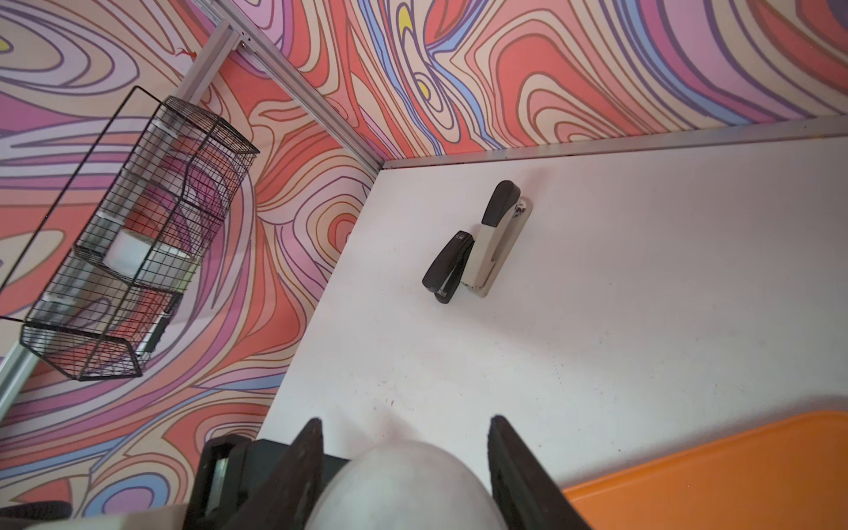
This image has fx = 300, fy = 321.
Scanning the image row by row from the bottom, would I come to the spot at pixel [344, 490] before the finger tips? Yes.
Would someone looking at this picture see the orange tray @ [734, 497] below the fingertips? Yes.
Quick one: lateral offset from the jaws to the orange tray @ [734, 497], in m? Roughly 0.246 m to the right for the orange tray @ [734, 497].
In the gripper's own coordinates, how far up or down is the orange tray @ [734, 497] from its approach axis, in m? The gripper's vertical error to the orange tray @ [734, 497], expressed in its own frame, is 0.161 m down.
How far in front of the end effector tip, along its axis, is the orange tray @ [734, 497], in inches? About 2.7 in.
